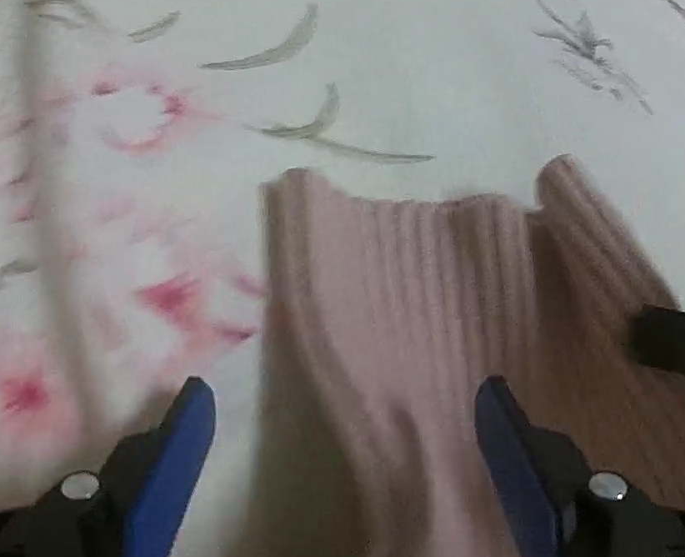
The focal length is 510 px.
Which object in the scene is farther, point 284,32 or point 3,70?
point 284,32

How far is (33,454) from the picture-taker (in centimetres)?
10.7

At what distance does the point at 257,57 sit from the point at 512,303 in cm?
13.6

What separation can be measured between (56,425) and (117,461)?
43mm

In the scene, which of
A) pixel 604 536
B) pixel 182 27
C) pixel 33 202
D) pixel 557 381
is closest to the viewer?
pixel 604 536

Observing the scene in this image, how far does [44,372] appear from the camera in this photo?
117 millimetres

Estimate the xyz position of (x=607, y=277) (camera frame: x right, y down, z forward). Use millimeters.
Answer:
(85, 0, 148)

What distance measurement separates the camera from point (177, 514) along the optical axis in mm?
86

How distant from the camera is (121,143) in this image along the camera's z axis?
0.15m

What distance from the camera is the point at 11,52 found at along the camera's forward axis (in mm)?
152

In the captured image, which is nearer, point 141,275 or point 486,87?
point 141,275

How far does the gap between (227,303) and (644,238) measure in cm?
18.7

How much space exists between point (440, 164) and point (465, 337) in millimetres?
73

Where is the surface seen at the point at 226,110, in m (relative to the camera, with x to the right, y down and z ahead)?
(-0.042, -0.061, 0.176)

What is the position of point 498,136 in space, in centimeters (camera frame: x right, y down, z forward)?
(6.9, -6.2, 21.2)

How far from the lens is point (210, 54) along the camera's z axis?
0.608 ft

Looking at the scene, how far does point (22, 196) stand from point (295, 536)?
0.413ft

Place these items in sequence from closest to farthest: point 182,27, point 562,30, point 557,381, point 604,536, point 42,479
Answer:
1. point 604,536
2. point 42,479
3. point 557,381
4. point 182,27
5. point 562,30

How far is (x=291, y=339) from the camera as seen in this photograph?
0.14m

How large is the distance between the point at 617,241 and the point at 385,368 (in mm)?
87

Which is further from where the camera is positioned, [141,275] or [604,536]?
[141,275]

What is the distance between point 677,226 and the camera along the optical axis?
22.0 centimetres

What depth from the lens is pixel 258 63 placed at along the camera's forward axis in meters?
0.19
